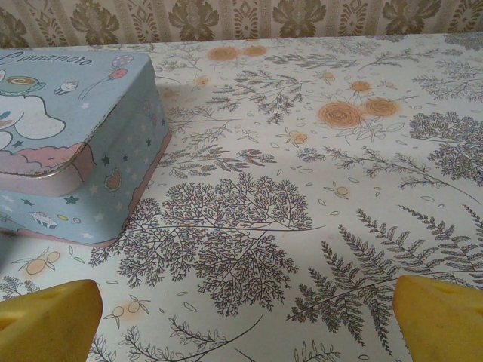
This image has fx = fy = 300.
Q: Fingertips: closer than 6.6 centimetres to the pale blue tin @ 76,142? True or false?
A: false
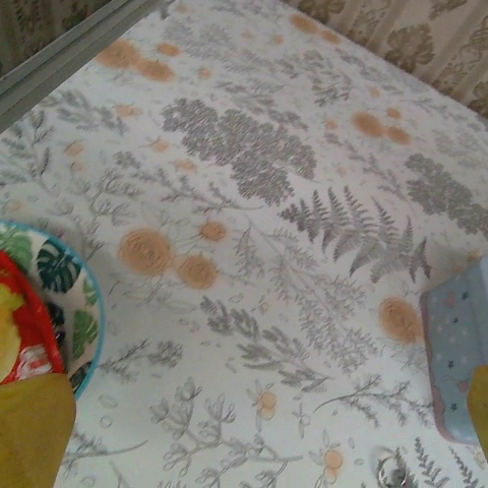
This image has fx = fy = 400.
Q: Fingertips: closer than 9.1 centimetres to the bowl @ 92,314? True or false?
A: false
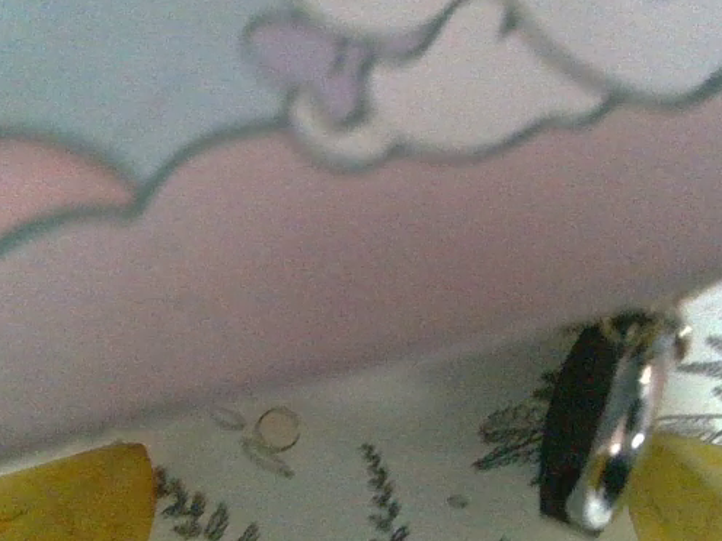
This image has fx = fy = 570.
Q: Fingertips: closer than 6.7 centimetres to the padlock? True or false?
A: true
